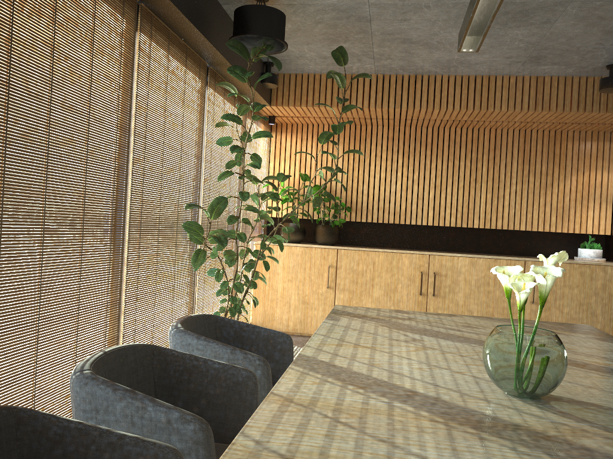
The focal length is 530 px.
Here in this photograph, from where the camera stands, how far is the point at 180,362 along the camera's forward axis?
8.08 feet

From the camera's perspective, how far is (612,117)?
6.48 metres

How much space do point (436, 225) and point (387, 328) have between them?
4.75m

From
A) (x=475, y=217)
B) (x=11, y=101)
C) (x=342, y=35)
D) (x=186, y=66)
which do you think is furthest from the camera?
(x=475, y=217)

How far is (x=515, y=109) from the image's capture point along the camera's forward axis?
6.44 metres

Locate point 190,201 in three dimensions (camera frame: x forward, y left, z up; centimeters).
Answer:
(503, 110, 27)

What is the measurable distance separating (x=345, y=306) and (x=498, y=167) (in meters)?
4.58

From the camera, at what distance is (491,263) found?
22.9ft

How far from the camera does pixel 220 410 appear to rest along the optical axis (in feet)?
7.99

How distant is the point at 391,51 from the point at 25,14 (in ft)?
13.2

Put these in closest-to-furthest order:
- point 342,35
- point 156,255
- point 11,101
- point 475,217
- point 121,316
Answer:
point 11,101
point 121,316
point 156,255
point 342,35
point 475,217

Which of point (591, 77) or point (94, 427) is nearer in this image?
point (94, 427)

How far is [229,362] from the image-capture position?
2742mm

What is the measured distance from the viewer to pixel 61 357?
3.14 m

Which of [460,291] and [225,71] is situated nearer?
[225,71]

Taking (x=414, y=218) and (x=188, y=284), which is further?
(x=414, y=218)

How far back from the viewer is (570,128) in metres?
7.26

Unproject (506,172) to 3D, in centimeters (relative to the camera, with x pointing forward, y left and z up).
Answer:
(755, -284, 81)

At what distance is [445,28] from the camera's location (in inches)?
201

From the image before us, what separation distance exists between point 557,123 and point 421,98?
1912 mm

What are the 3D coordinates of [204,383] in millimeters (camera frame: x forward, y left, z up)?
(2453, 472, -715)

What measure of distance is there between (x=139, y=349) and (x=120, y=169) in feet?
5.55

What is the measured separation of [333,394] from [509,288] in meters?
0.77
